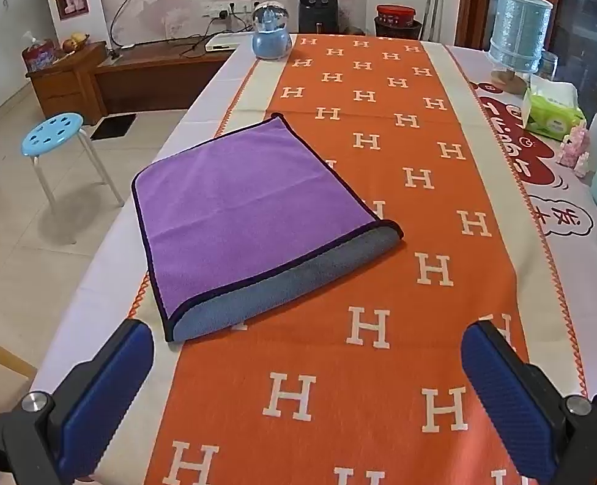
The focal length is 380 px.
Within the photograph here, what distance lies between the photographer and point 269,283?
1.345 ft

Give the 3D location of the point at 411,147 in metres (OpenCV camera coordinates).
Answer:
(0.193, -0.161, 0.609)

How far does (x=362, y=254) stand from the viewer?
43.9cm

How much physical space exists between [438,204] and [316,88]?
0.409 metres

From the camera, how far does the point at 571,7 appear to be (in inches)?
25.41

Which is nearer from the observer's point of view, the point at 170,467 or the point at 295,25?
the point at 170,467

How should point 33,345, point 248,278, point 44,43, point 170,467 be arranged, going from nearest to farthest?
point 170,467
point 248,278
point 33,345
point 44,43

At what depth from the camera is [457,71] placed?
84.3 centimetres

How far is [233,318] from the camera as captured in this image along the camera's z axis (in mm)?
393

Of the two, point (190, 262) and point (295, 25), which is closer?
point (190, 262)

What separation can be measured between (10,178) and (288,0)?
2149mm

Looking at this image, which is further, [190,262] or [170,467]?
[190,262]

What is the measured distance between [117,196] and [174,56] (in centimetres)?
99.7

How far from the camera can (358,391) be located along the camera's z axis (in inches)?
13.46

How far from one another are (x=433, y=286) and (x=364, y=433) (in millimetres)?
191

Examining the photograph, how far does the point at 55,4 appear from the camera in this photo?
6.270 ft

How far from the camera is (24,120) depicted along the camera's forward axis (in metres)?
2.440

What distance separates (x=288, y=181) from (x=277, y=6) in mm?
570

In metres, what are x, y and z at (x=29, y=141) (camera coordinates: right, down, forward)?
(-1.160, -0.410, 1.268)

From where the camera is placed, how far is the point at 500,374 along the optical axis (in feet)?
0.284

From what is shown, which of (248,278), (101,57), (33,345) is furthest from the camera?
(101,57)

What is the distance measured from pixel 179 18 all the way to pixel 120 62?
0.508m

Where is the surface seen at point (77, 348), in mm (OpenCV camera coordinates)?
(-256, 128, 373)
